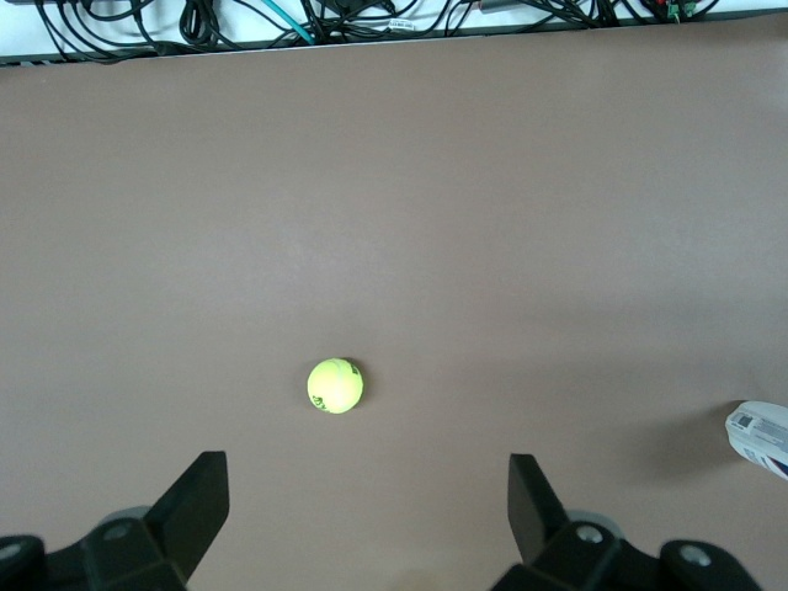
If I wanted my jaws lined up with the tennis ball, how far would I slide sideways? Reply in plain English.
Approximately 0.07 m to the left.
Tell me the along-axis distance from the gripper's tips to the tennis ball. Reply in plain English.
About 0.40 m.
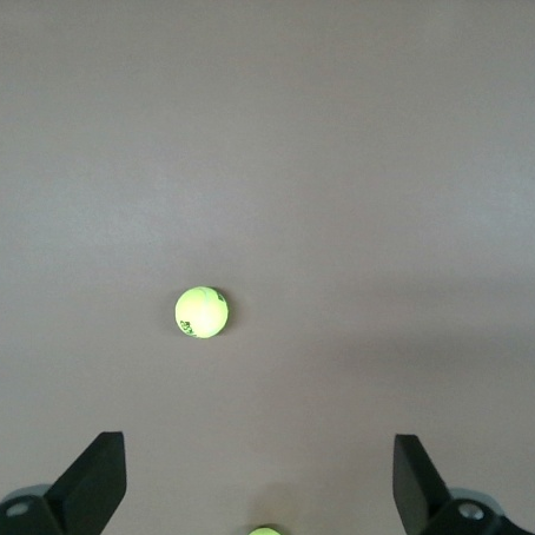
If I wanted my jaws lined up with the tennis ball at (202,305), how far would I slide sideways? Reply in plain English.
Approximately 0.10 m to the left.
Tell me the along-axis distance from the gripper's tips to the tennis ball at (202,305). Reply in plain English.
About 0.42 m.
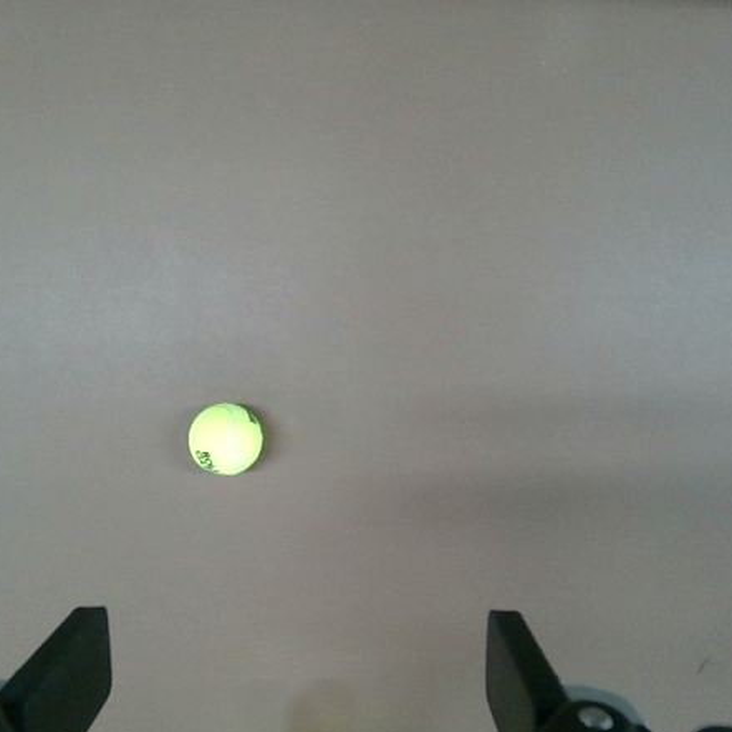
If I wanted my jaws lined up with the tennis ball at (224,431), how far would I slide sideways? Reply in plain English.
Approximately 0.09 m to the left.
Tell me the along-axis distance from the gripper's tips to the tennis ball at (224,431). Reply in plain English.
About 0.42 m.
